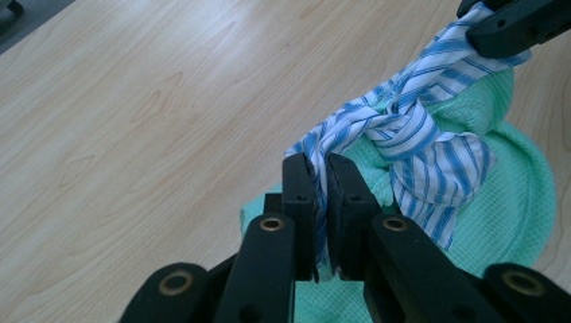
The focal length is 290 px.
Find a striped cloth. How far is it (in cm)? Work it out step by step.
Pixel: (441, 162)
Endpoints: (372, 90), (460, 205)
Size in pixels = √((460 − 372)² + (205 − 90)²) = 145 px
True size ≈ 5.9 cm
Depth = focal length × true size / size in pixels = 290 × 5.9 / 145 = 11.8 cm
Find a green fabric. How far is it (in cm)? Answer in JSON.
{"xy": [504, 224], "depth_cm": 16.5}
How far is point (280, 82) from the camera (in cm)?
23.6
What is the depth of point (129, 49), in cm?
27.6
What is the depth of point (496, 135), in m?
0.188
